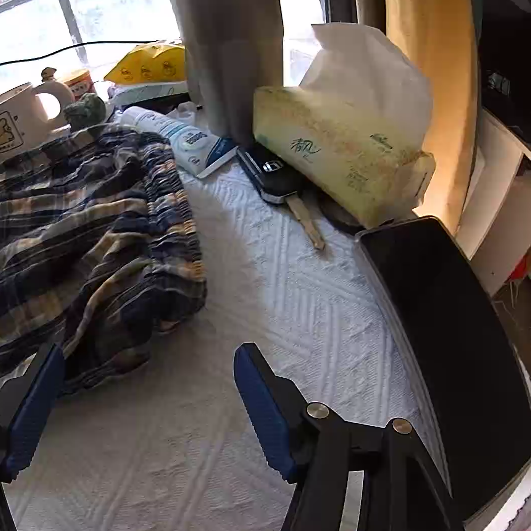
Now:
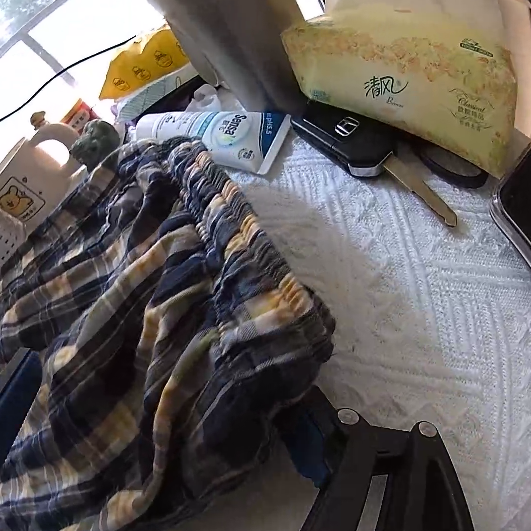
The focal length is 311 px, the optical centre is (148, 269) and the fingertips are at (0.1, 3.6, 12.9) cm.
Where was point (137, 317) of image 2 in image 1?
[90, 238]
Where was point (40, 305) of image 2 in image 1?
[0, 215]
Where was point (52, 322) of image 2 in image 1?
[6, 231]
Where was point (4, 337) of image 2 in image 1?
out of view
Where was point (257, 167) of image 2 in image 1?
[198, 172]
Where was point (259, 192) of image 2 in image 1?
[193, 189]
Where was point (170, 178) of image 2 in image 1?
[140, 164]
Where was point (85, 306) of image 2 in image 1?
[38, 226]
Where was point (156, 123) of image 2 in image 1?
[139, 115]
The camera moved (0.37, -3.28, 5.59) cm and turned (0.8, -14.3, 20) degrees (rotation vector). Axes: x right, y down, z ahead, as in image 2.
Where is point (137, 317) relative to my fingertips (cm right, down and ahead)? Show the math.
Match in image 1: (90, 238)
Lens distortion: small
Without the rotation = (90, 238) rotated by (-0.8, 14.3, -20) degrees = (161, 251)
Shift in y = 251 - 317 = -66 px
Pixels from centre = 251 - 269 = -18 px
Depth = (focal length * move down - pixels from centre * move ahead) / shift = (311 * (-3.28) - (-18) * 5.59) / (-66) = (-1020.08 - (-100.62)) / (-66) = -919.46 / (-66) = 13.9 cm
Right of the camera = (x - centre x) * depth / focal length = (137 - 148) * 13.9 / 311 = -0.5 cm
Down from the camera = (y - centre y) * depth / focal length = (317 - 269) * 13.9 / 311 = 2.1 cm
From the fingertips = (right, down, depth) - fingertips = (-0.5, 2.1, 13.9) - (0.1, 3.6, 12.9) = (-0.6, -1.5, 1.0) cm
Between the fingers? maybe
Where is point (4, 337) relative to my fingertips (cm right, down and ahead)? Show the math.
Match in image 1: out of view, so can't triangulate
Depth: about 20.0 cm
Right of the camera: about -10.2 cm
Down from the camera: about 4.8 cm
From the fingertips = (right, down, depth) - fingertips = (-10.2, 4.8, 20.0) - (0.1, 3.6, 12.9) = (-10.3, 1.2, 7.1) cm
Between the fingers? no
